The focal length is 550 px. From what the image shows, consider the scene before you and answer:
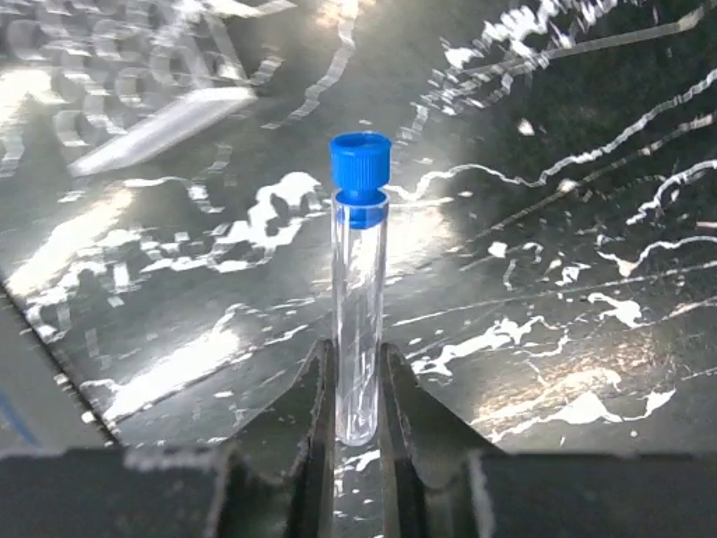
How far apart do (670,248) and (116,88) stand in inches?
9.72

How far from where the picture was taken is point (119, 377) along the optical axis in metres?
0.315

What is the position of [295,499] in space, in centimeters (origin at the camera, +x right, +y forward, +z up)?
(-0.7, 6.1, -2.6)

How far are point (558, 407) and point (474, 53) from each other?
15.1 cm

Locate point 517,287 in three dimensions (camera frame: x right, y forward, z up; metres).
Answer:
(0.066, 0.226, -0.008)

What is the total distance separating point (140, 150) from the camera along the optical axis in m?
0.237

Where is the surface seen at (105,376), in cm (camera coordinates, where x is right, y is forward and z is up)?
(-14.8, 31.8, -6.3)

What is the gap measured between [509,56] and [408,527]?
181mm

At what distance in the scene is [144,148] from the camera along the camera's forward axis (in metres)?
0.237

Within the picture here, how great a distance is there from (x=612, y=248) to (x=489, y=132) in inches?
2.57

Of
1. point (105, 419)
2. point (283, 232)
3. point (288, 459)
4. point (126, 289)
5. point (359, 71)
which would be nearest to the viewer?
point (288, 459)

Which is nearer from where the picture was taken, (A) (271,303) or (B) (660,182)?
(B) (660,182)

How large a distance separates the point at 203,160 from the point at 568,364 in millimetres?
185

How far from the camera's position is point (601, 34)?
0.620 ft

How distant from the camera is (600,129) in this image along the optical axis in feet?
0.650

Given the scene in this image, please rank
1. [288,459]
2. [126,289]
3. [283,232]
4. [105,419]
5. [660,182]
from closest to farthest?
[288,459] → [660,182] → [283,232] → [126,289] → [105,419]

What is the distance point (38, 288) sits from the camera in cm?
31.2

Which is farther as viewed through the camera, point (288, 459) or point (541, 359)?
point (541, 359)

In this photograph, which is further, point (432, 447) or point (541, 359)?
point (541, 359)

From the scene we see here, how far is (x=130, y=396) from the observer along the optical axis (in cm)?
31.6

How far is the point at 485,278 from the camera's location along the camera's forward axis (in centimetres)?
22.9

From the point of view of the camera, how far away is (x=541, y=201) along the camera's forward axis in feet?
0.697

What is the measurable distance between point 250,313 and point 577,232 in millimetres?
155
